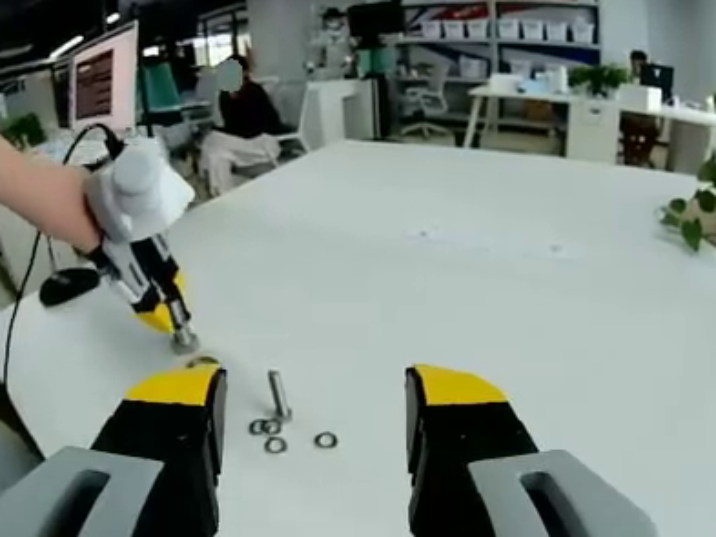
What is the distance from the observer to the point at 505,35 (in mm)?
4310

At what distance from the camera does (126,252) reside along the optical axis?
30.1 centimetres

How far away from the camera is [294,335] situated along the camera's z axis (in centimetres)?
43.0

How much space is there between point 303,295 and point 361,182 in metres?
0.45

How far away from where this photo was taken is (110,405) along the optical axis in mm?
319

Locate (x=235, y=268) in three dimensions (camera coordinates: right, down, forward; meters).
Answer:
(-0.183, 0.003, 0.563)

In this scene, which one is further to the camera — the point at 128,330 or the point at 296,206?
the point at 296,206

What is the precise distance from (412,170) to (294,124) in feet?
5.85

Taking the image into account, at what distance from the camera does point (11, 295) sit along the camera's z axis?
5.180ft

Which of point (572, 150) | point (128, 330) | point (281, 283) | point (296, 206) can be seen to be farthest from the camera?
point (572, 150)

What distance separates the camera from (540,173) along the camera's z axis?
87.0cm

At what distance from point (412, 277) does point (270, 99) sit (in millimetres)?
2295

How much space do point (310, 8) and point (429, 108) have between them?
9.361ft

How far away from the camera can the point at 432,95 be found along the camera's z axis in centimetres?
453.7

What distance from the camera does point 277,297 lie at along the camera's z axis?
49.4 centimetres

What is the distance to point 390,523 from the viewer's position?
0.780 feet

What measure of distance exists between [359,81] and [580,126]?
253.8 cm

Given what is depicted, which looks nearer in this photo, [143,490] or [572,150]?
[143,490]

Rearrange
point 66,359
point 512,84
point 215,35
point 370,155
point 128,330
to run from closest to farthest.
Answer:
point 66,359 → point 128,330 → point 370,155 → point 512,84 → point 215,35

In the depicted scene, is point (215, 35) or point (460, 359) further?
point (215, 35)

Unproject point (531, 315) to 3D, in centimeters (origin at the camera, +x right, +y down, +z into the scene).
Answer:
(20.9, 6.3, 43.1)

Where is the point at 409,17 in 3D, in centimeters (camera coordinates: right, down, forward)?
(90.6, -373.6, 490.8)

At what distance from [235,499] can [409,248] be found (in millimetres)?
437
